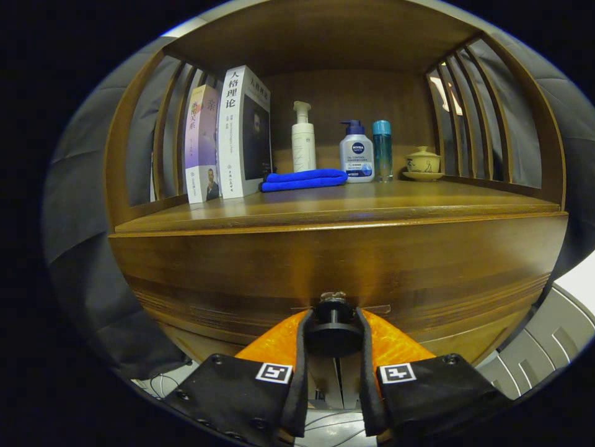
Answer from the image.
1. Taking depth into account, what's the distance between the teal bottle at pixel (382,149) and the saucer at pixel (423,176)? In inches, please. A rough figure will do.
About 4 in.
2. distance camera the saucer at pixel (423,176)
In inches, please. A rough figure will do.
About 13 in.
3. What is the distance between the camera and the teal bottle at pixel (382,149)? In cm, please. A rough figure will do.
About 33 cm.
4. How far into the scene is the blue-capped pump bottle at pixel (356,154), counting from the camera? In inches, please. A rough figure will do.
About 13 in.
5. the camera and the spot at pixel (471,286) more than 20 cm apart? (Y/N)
N.
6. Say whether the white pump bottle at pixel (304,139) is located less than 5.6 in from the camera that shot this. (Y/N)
N.
